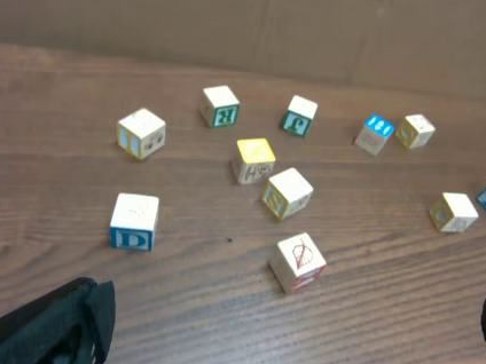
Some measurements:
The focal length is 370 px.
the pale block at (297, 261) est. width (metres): 0.039
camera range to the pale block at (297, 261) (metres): 0.280
